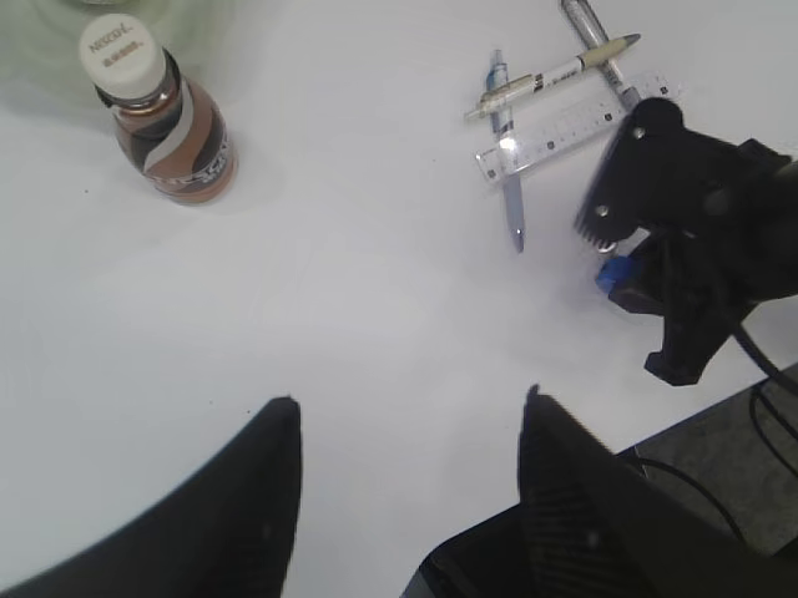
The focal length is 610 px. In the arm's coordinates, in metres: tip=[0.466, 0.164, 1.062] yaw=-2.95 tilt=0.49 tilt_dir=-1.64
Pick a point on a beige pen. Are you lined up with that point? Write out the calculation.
Beige pen: pixel (503, 96)
Going straight down, the gripper lands at: (345, 371)
Error right in the image ≈ 0.106 m
Error up in the image ≈ 0.192 m
Image right, in the arm's axes = (cos(yaw), sin(yaw)) = (cos(-2.95), sin(-2.95)) = (-0.982, -0.190)
Image up, in the arm's axes = (-sin(yaw), cos(yaw)) = (0.190, -0.982)
Move = error right × image right + error up × image up = 0.106 × (-0.982, -0.190) + 0.192 × (0.190, -0.982) = (-0.068, -0.209) m
Target = tip + move = (0.466, 0.164) + (-0.068, -0.209) = (0.398, -0.045) m
Distance to move = √((-0.068)² + (-0.209)²) = 0.220 m
Lined up (within 0.02 m)? 0.220 ≥ 0.02, so no
